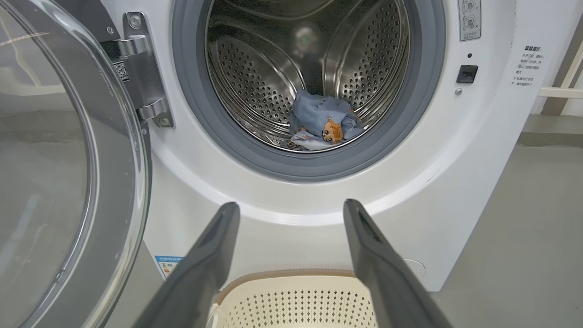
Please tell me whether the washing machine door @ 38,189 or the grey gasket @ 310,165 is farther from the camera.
The grey gasket
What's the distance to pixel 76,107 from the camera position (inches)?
8.5 in
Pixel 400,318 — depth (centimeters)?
6.0 cm
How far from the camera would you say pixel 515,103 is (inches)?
11.9 in
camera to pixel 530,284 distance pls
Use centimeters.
54.3 cm
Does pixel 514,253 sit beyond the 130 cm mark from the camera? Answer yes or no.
No
